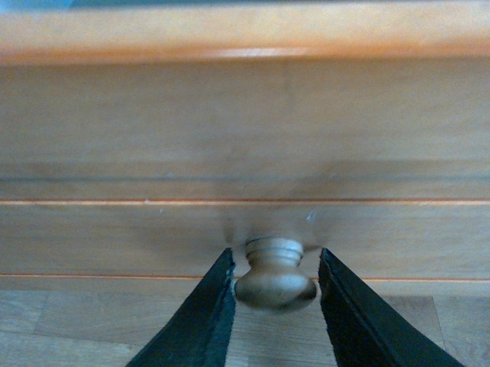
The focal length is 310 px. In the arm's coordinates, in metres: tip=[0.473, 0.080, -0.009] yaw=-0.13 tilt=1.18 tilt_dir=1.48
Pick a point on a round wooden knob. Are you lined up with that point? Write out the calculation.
Round wooden knob: at (276, 280)
Spot straight below the gripper: (269, 255)
Error right in the picture ≈ 0.002 m
Error up in the picture ≈ -0.013 m
Picture right, in the arm's axes = (cos(yaw), sin(yaw)) = (cos(-0.13), sin(-0.13)) = (0.992, -0.130)
Picture up, in the arm's axes = (-sin(yaw), cos(yaw)) = (0.130, 0.992)
Move = error right · picture right + error up · picture up = 0.002 · (0.992, -0.130) + (-0.013) · (0.130, 0.992) = (0.000, -0.013) m
New position = tip + move = (0.473, 0.080) + (0.000, -0.013) = (0.473, 0.067) m
Length of the move = √(0.000² + (-0.013)²) = 0.013 m
Lined up (within 0.02 m)? 0.013 < 0.02, so yes
